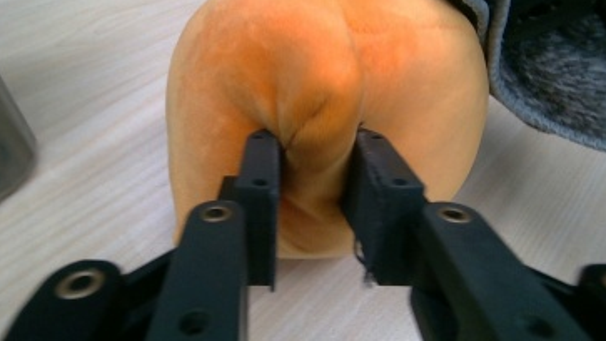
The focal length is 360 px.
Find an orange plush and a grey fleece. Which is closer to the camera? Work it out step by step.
Orange plush: at (328, 49), depth ≈ 8.2 cm
Grey fleece: at (561, 74), depth ≈ 13.1 cm
Comparison: 8.2 < 13.1
Answer: orange plush
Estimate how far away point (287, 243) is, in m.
0.11
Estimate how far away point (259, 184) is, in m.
0.07
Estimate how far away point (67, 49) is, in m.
0.24
